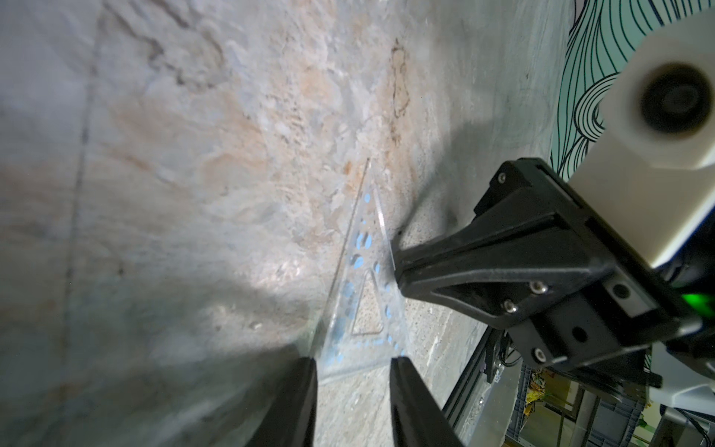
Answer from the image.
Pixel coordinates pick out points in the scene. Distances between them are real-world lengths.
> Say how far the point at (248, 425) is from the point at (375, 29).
141 mm
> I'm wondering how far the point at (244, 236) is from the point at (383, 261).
72 mm
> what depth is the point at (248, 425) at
83 mm
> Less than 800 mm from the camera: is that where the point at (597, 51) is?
yes
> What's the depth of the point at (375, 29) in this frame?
97 mm
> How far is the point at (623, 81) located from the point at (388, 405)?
185 mm
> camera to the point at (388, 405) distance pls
154 mm
